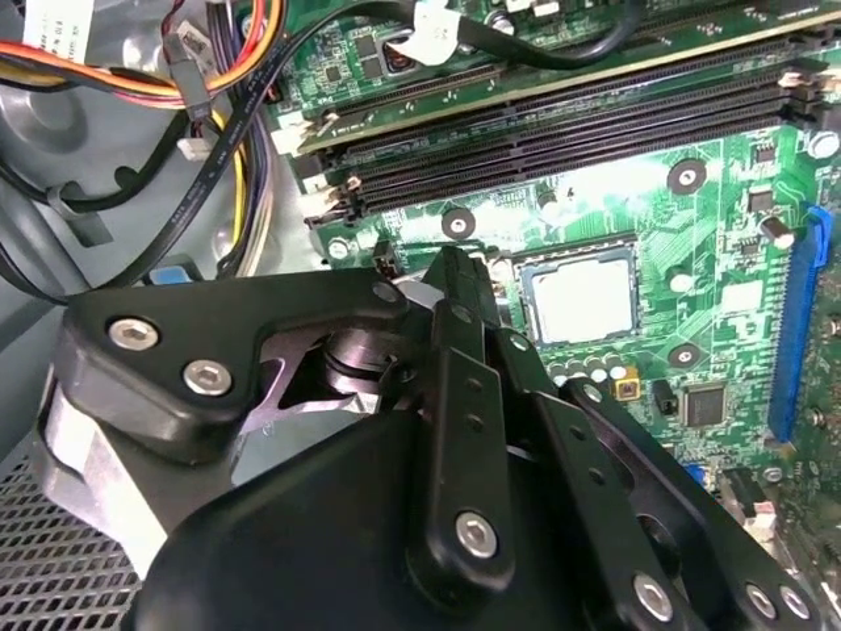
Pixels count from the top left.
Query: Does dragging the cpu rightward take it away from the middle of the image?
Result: Yes.
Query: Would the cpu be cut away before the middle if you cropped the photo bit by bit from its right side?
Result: Yes.
